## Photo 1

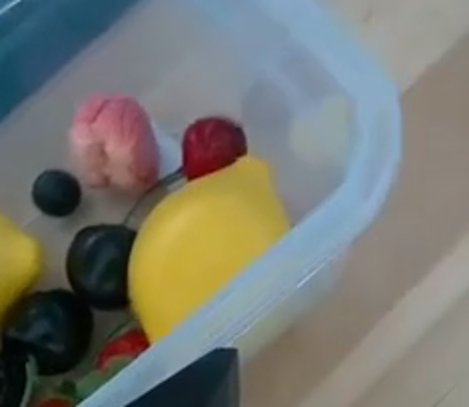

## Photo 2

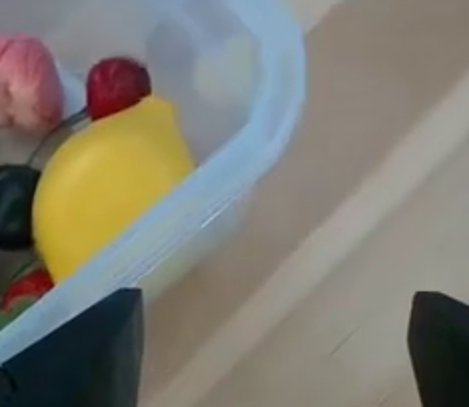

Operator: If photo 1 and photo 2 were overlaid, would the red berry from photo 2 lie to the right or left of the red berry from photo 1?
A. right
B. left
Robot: B. left
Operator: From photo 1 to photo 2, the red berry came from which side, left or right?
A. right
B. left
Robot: A. right
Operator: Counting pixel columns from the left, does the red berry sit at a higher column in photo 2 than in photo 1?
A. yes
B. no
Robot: B. no
